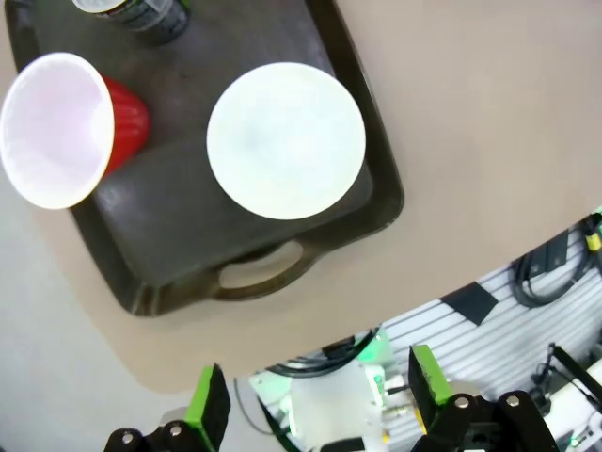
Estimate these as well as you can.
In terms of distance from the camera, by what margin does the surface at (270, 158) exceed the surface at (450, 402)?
Roughly 14.8 cm farther from the camera.
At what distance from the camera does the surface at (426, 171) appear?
Depth: 30.6 cm.
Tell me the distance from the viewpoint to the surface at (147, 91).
Around 25.8 cm.
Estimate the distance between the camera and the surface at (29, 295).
It's about 83.4 cm away.
